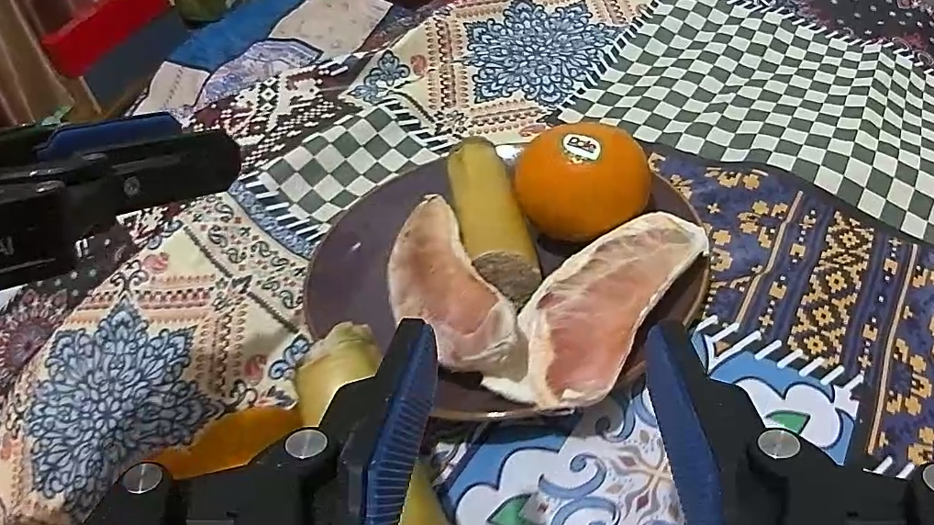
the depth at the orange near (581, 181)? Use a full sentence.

The z-distance from the camera to the orange near (581, 181) is 256 millimetres.

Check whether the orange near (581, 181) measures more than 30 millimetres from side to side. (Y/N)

Y

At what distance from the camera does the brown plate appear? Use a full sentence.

The z-distance from the camera to the brown plate is 275 millimetres.

